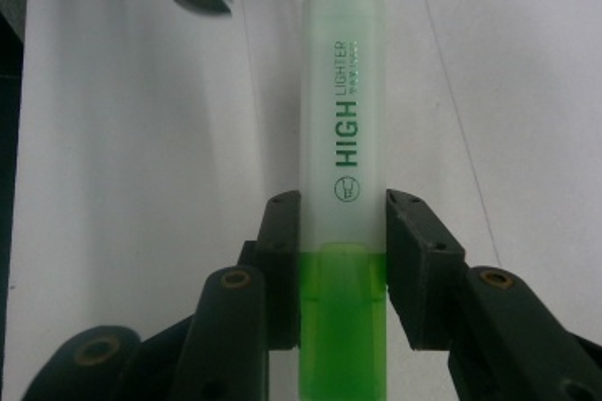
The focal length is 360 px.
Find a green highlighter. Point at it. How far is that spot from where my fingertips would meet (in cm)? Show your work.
Where the fingertips would meet: at (339, 221), depth ≈ 11.2 cm
Green highlighter: at (341, 373), depth ≈ 7.8 cm
Ahead = object depth − fingertip depth = 7.8 − 11.2 = -3.4 cm
Right of the fingertips ≈ -0.2 cm
Down from the fingertips ≈ 3.1 cm
Distance = √(ahead² + right² + down²) = √((-3.4)² + (-0.2)² + 3.1²) = 4.6 cm
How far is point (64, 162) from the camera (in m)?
0.16
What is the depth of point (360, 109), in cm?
8.6
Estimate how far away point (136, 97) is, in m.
0.17
